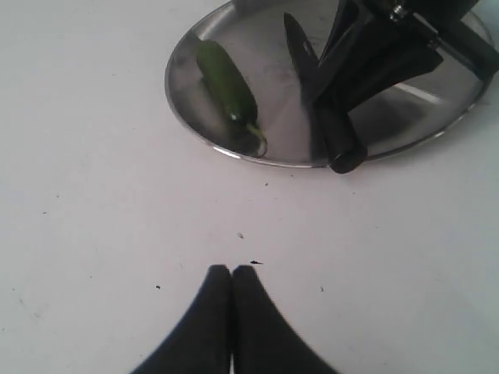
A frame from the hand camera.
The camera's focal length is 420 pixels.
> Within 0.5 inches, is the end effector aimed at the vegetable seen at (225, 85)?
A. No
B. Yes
A
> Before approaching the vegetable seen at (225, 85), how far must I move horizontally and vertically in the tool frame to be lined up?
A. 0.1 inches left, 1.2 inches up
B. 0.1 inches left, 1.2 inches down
A
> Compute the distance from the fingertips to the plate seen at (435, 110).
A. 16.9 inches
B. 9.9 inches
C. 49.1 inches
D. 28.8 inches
B
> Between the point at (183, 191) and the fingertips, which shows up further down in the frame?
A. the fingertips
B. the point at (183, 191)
A
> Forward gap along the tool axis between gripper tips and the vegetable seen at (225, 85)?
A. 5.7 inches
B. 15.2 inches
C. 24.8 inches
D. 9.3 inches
D
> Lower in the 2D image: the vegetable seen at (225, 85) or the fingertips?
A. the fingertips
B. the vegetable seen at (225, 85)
A
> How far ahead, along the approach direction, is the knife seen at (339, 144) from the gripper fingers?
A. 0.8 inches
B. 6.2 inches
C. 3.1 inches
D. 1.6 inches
B
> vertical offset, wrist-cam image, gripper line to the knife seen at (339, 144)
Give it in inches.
0.1 inches up
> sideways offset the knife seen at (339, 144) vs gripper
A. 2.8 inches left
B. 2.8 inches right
B
